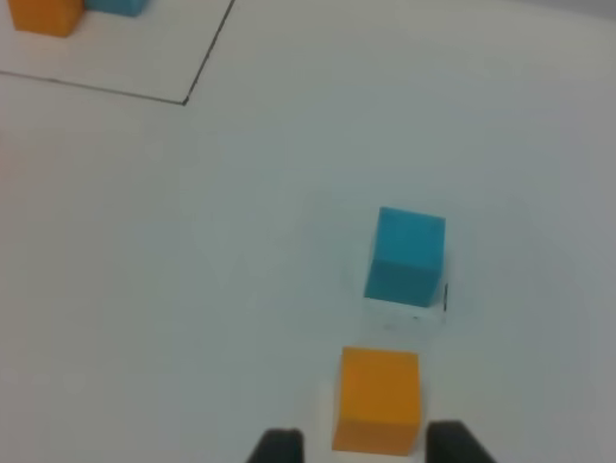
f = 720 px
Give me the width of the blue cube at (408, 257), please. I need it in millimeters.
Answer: 41 millimeters.
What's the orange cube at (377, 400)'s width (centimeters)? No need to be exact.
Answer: 4 centimeters.
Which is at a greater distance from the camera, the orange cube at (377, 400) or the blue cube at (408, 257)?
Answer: The blue cube.
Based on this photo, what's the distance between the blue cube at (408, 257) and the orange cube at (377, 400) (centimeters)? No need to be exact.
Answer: 10 centimeters.
